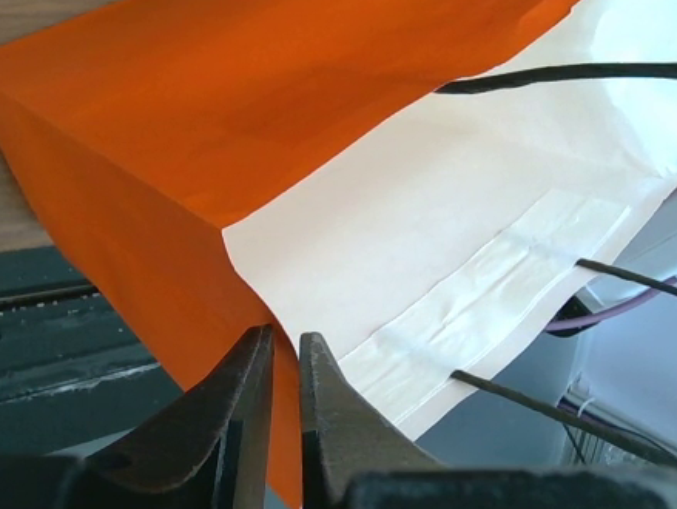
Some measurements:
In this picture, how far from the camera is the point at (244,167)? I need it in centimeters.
14.9 cm

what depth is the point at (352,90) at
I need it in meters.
0.171 m

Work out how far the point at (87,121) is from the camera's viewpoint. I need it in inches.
7.8 in

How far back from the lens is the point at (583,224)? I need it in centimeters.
32.4 cm

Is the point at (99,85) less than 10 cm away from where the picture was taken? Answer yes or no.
No

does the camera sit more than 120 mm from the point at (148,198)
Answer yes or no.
Yes

